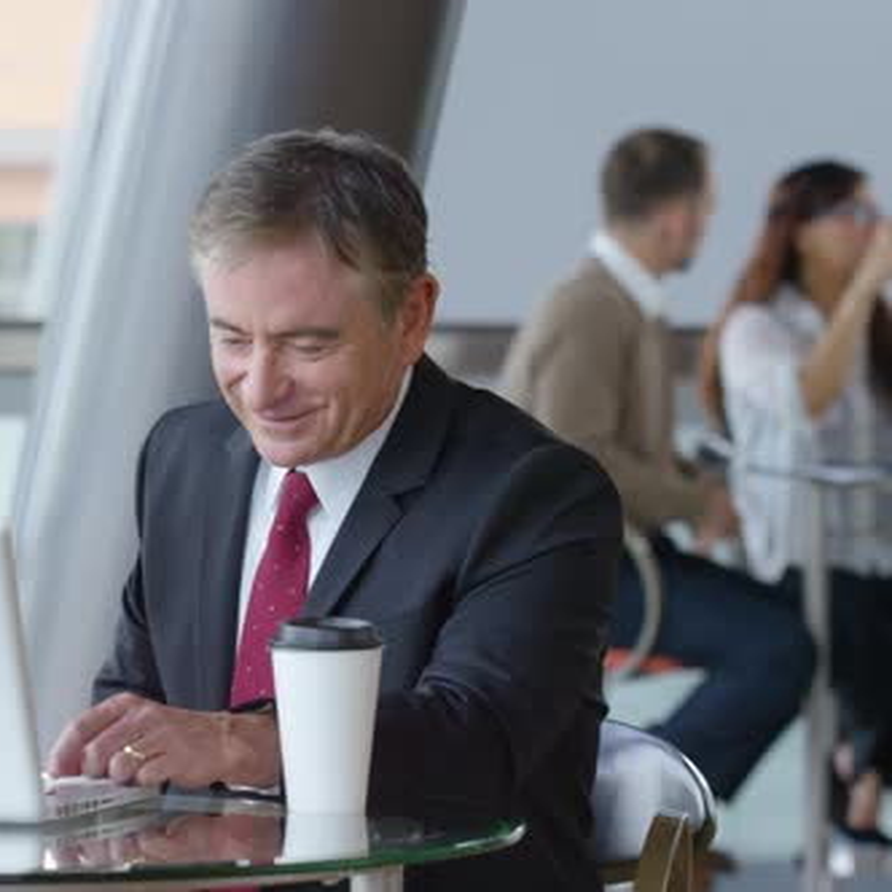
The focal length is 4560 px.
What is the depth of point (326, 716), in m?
3.141
